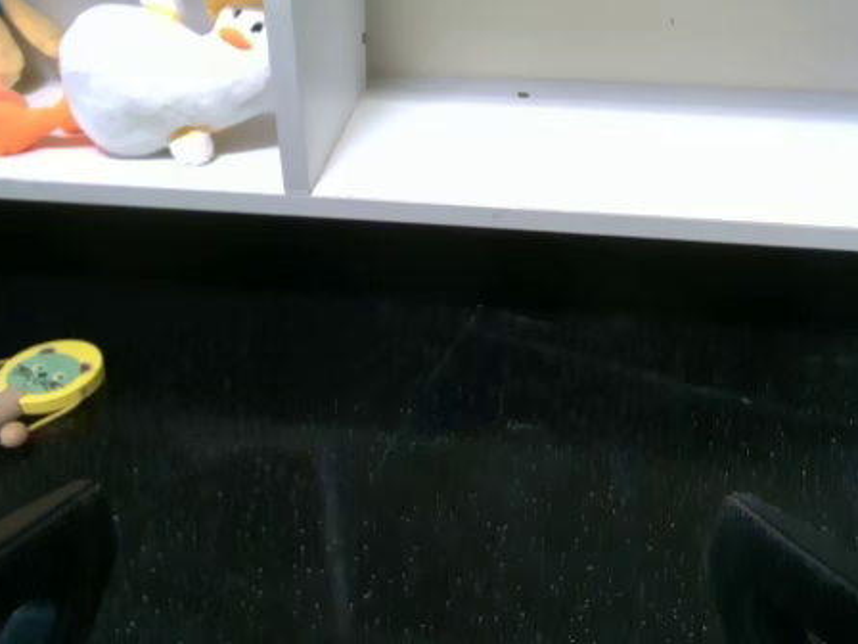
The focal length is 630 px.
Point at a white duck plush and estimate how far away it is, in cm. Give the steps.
Pixel: (167, 85)
Edges: (123, 156), (126, 7)
Apparent span = √((126 − 123)² + (156 − 7)²) = 149 px
Actual span ≈ 7.5 cm
Distance = focal length × actual span / apparent span = 630 × 7.5 / 149 = 31.7 cm
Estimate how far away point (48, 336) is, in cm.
36.0
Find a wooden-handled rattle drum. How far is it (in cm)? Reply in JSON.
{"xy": [46, 378], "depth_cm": 31.6}
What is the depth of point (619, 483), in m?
0.28
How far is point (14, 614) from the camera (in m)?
0.07
